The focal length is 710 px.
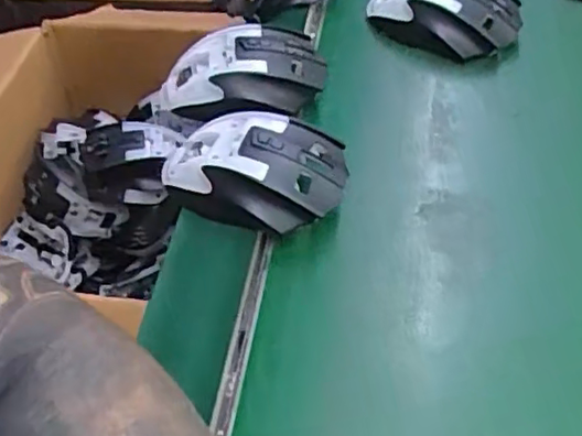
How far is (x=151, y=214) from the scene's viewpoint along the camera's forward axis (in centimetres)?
71.7

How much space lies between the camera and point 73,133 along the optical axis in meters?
0.731

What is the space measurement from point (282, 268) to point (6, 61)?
559 millimetres

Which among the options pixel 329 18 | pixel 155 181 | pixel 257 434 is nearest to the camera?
pixel 257 434

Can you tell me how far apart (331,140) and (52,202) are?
40.8 centimetres

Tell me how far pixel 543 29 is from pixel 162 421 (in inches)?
16.67

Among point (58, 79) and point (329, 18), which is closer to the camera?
point (329, 18)

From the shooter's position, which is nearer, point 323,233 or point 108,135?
point 323,233

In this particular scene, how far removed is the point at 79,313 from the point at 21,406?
0.141ft

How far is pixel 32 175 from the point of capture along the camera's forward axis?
0.741 metres

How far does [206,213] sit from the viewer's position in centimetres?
43.3

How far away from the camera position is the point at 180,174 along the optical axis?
429mm

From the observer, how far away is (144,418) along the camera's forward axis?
275 millimetres

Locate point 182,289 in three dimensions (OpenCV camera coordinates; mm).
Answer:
(-66, 43, 429)

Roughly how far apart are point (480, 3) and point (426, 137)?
138 mm

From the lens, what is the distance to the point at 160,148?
2.239ft

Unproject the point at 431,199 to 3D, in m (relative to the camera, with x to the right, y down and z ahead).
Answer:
(0.087, -0.011, 0.440)

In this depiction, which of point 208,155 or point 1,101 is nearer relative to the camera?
point 208,155

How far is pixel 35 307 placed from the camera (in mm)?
288

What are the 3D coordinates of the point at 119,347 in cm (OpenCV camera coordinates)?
(-7.1, 5.3, 29.1)

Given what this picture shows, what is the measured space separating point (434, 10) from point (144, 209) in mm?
353

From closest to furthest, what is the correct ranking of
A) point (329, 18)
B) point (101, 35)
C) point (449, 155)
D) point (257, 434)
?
point (257, 434) → point (449, 155) → point (329, 18) → point (101, 35)

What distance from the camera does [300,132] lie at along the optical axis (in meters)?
0.427
